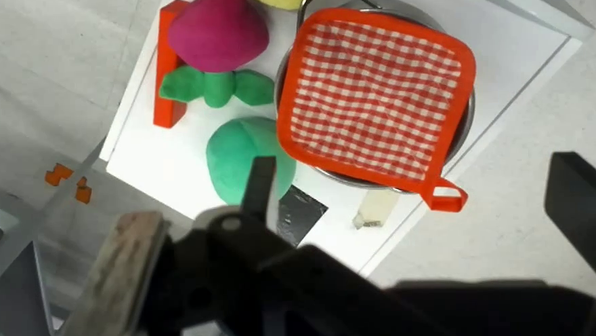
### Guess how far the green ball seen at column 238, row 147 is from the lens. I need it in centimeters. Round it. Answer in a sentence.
From the lens, the green ball seen at column 238, row 147 is about 34 cm away.

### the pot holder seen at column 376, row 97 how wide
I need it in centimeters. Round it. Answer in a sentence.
The pot holder seen at column 376, row 97 measures 11 cm across.

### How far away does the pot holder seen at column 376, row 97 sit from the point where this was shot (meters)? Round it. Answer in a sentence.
The pot holder seen at column 376, row 97 appears at a camera distance of 0.30 m.

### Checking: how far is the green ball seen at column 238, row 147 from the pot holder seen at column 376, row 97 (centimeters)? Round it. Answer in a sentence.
The straight-line distance between the green ball seen at column 238, row 147 and the pot holder seen at column 376, row 97 is 11 cm.

